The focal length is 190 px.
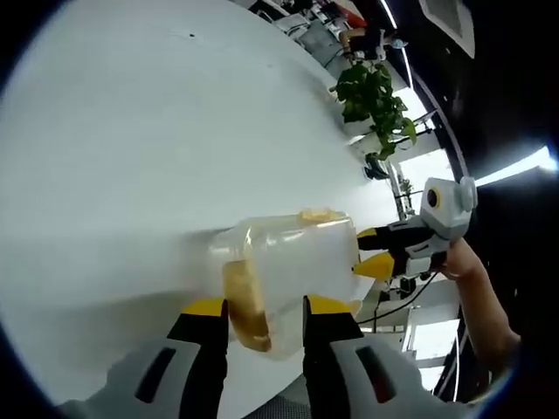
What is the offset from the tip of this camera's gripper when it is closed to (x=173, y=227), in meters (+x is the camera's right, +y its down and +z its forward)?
(-0.081, -0.037, 0.013)

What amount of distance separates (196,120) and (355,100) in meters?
0.566

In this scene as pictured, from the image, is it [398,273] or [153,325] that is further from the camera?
[398,273]

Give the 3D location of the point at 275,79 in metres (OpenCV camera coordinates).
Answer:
(0.004, -0.285, 0.327)

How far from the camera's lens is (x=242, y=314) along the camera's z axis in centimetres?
9.4

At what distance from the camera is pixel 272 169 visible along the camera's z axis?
0.244 meters

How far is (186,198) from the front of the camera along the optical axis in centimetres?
15.1

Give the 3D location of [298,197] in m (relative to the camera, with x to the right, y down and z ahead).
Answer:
(0.036, -0.021, 0.272)

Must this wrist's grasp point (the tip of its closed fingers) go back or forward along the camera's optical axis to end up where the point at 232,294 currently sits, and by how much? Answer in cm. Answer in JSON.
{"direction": "back", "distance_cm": 2.6}

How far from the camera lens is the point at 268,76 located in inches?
12.22

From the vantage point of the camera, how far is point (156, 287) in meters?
0.114

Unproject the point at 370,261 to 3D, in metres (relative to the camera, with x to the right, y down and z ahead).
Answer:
(0.110, 0.056, 0.183)

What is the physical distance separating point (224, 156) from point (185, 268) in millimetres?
123

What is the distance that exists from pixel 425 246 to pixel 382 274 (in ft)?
0.241

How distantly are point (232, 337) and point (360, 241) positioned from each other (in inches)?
8.22

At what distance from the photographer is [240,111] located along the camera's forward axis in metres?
0.227

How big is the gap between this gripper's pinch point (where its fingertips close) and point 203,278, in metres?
0.062

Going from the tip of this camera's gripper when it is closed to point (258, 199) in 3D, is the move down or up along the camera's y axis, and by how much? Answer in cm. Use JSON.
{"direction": "up", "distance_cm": 6.5}

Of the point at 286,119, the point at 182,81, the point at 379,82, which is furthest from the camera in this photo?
the point at 379,82

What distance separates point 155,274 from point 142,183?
0.074 meters

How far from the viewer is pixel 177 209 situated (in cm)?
14.3

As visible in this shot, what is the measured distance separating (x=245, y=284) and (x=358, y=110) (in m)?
0.644

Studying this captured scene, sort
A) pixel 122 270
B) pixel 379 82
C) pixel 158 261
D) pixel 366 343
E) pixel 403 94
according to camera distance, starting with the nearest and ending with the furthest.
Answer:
1. pixel 366 343
2. pixel 122 270
3. pixel 158 261
4. pixel 379 82
5. pixel 403 94

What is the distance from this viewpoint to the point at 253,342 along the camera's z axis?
8.9 cm

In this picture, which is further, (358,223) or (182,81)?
(358,223)

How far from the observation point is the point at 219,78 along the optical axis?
0.695 feet

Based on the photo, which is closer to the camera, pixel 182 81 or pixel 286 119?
pixel 182 81
